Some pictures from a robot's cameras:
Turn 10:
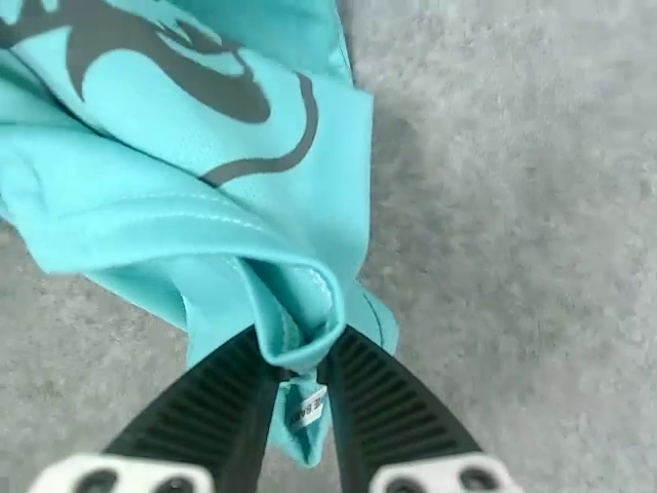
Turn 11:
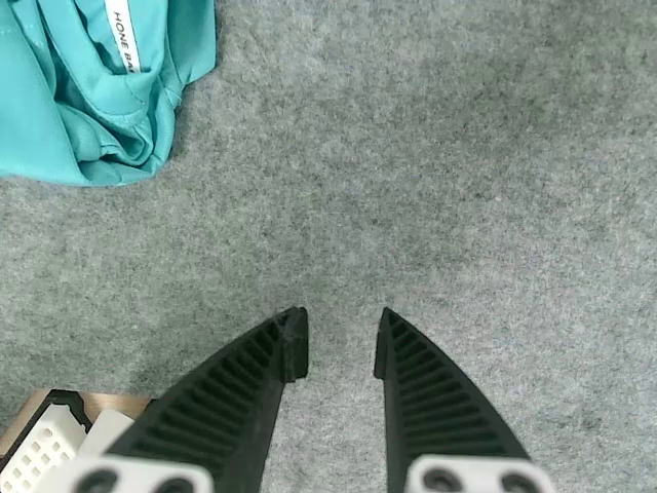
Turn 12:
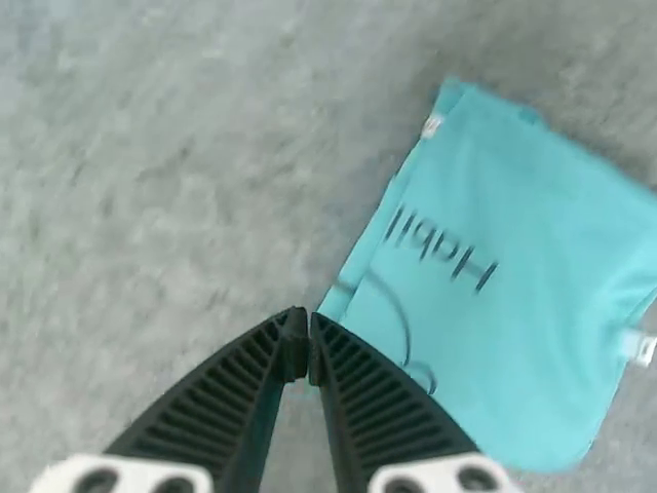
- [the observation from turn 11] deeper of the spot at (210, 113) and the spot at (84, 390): The spot at (84, 390).
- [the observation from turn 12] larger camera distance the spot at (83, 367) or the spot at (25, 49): The spot at (83, 367).
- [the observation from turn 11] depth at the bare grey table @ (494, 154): 235 mm.
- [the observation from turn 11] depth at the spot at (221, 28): 207 mm.
